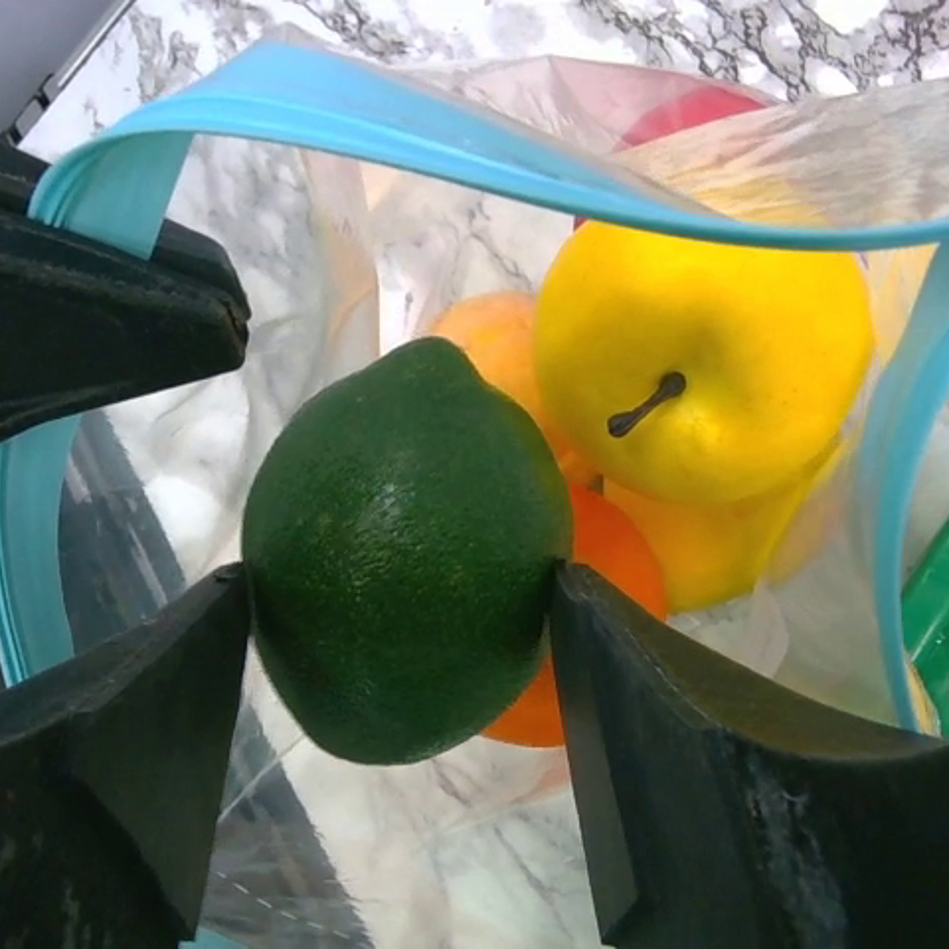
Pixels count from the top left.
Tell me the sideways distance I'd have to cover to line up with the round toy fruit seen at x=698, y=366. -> Roughly 2.4 inches to the right.
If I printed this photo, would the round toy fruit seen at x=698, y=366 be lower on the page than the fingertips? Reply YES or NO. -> NO.
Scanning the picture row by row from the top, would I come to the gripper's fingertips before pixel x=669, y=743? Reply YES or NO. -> YES.
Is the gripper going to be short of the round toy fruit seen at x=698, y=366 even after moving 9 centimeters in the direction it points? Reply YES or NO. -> NO.
